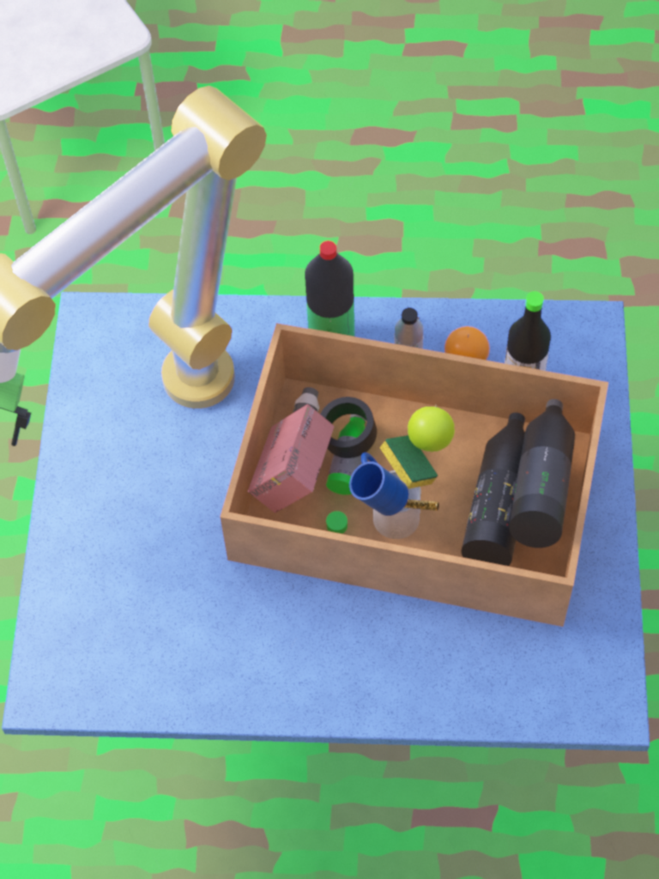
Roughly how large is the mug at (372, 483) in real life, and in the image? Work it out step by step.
Real size ~ 10.6 cm
Opposite edges: (355, 469), (403, 509)
Size in pixels = sqrt((403 - 355)**2 + (509 - 469)**2) = 62 px
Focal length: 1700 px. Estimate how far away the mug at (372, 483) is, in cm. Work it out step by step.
Depth = focal length * real size / size in pixels = 1700 * 10.6 / 62 = 290.6 cm
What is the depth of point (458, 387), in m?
3.089
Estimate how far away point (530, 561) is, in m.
3.000
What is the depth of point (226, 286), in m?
4.176
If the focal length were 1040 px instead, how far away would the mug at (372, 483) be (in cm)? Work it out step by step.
Depth = focal length * real size / size in pixels = 1040 * 10.6 / 62 = 177.8 cm
